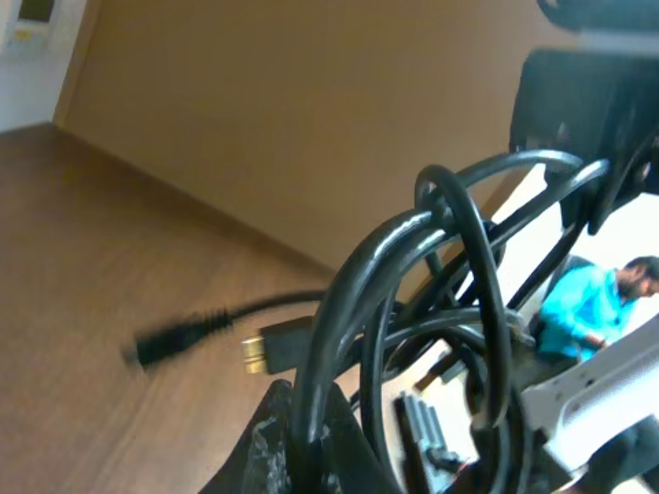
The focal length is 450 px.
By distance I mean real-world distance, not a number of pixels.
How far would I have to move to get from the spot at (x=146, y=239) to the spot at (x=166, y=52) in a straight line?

37.2cm

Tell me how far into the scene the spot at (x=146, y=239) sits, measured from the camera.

67.7cm

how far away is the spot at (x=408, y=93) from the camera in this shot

82.5cm

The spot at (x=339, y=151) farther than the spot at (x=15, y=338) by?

46.6cm

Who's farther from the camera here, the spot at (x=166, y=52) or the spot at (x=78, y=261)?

the spot at (x=166, y=52)

